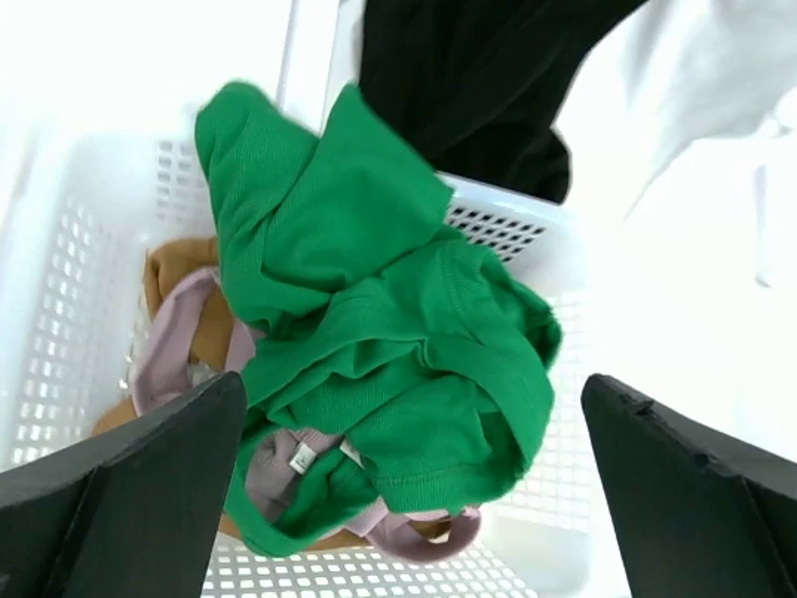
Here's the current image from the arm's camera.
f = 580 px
Question: How far must the arm move sideways so the gripper is aligned with the white basket at (54, 318)? Use cm. Tell me briefly.
Answer: Looks like 18.5 centimetres to the left.

Question: To get my fingers lined up with the black garment at (472, 61), which way and how far do I move sideways? Use cm. Tell me briefly.
Answer: Around 3.2 centimetres to the right.

Question: What's the distance between the gripper's fingertips and the green garment at (405, 345)? Use cm. Answer in a sentence.
Answer: Distance is 16.8 centimetres.

Question: Looking down the gripper's axis, how far ahead of the tips is the black garment at (472, 61)? Use cm. Answer in a sentence.
Answer: The black garment at (472, 61) is 31.1 centimetres ahead.

